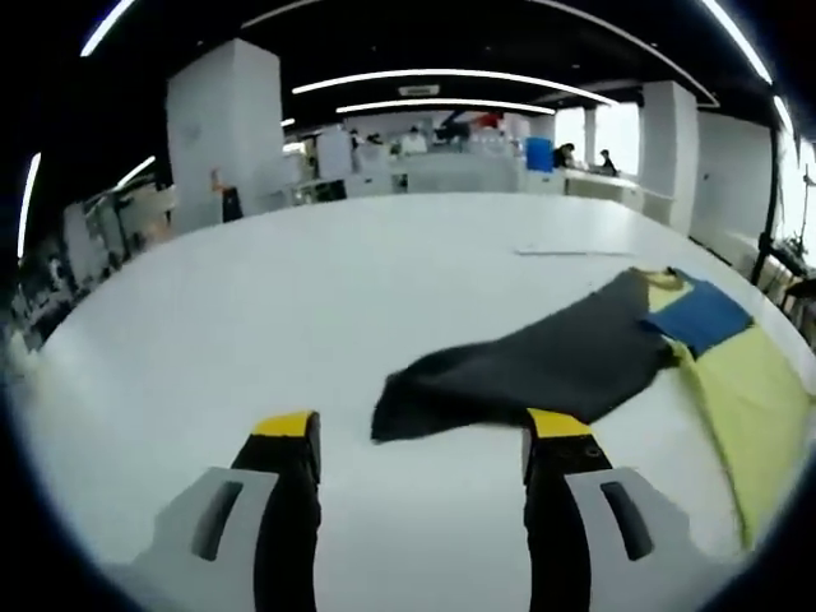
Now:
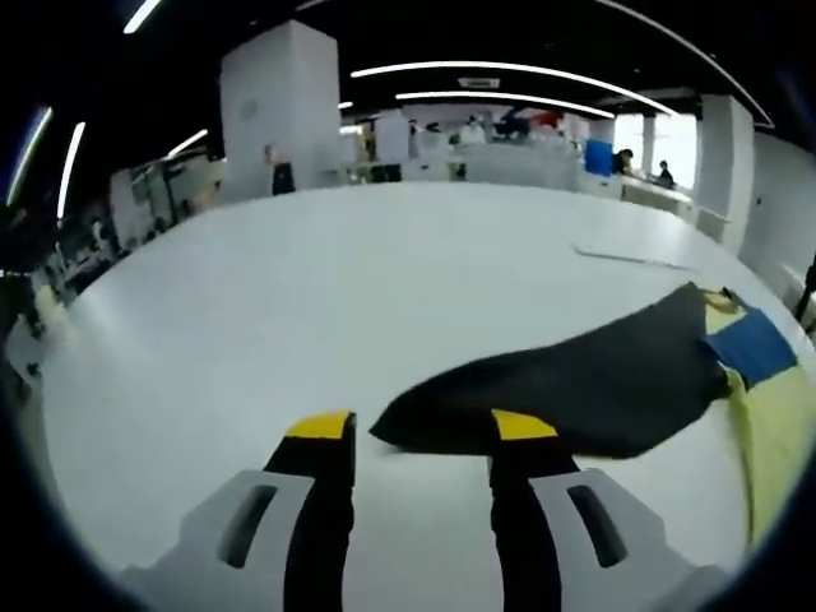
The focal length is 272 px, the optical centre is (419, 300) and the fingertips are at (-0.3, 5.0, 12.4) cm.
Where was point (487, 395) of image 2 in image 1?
[440, 385]
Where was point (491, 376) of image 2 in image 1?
[440, 368]
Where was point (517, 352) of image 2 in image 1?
[462, 345]
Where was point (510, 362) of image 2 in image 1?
[456, 355]
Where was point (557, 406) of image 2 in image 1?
[509, 390]
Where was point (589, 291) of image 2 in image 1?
[532, 287]
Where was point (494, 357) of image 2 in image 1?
[442, 351]
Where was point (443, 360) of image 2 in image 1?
[396, 358]
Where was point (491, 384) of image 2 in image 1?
[439, 375]
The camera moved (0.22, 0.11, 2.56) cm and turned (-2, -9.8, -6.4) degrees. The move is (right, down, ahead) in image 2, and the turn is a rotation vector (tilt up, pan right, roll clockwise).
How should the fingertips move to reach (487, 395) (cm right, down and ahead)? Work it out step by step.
Same point in image 1: (440, 385)
Lens distortion: too large to triangulate
Depth ~ 15.9 cm
Right of the camera ~ 4.3 cm
Down from the camera ~ 5.9 cm
From the fingertips = (right, down, depth) - fingertips = (4.3, 5.9, 15.9) - (-0.3, 5.0, 12.4) = (4.6, 0.9, 3.5) cm
Would closing now pinch that exact spot? no
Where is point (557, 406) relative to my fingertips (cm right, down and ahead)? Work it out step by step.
Same point in image 1: (509, 390)
Lens distortion: too large to triangulate
Depth ~ 14.9 cm
Right of the camera ~ 8.9 cm
Down from the camera ~ 6.8 cm
From the fingertips = (right, down, depth) - fingertips = (8.9, 6.8, 14.9) - (-0.3, 5.0, 12.4) = (9.2, 1.8, 2.5) cm
Would closing now pinch that exact spot? no
